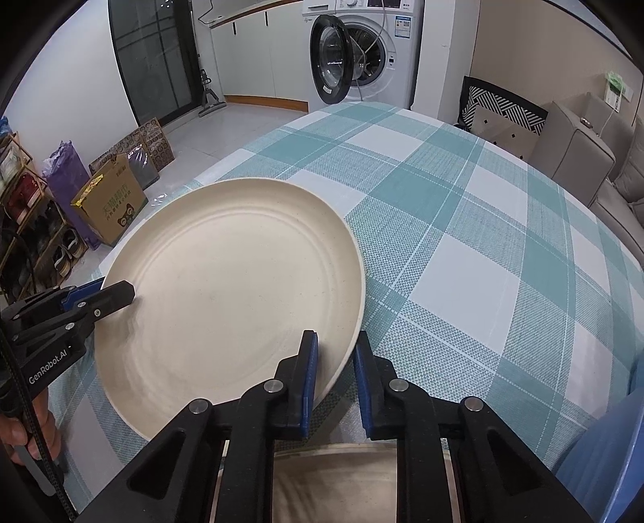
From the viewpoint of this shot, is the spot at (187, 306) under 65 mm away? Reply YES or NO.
NO
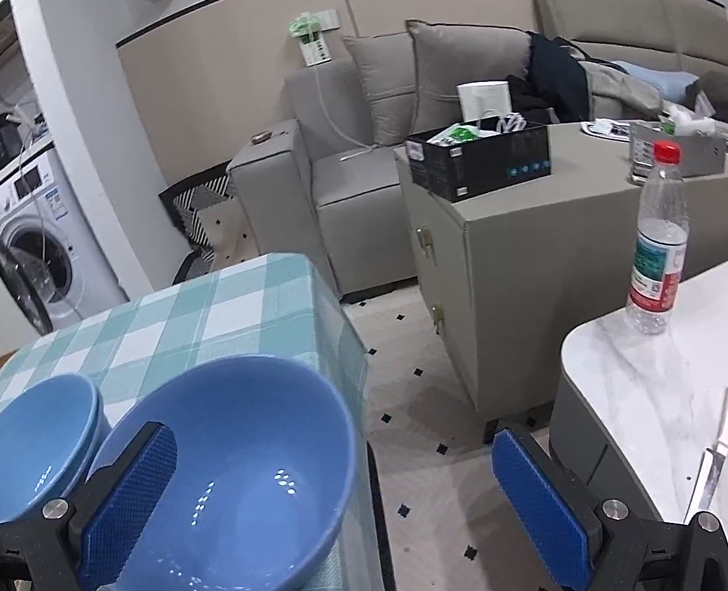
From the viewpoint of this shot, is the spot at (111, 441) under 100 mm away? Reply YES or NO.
NO
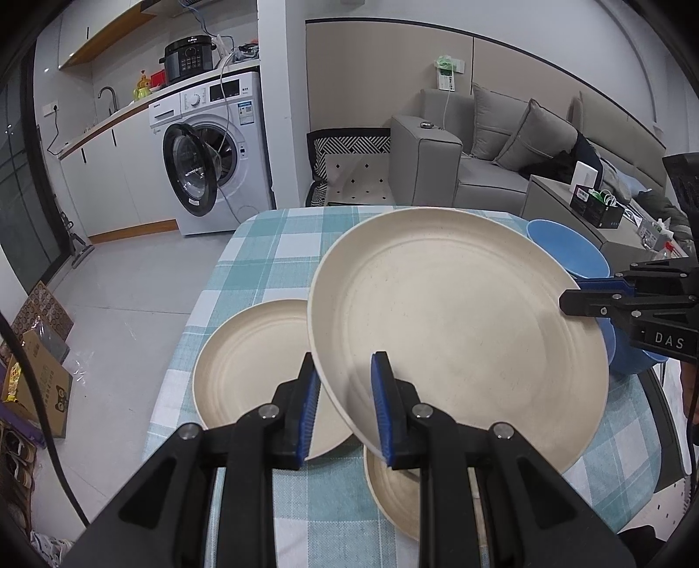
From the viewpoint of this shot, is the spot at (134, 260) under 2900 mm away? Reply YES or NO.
YES
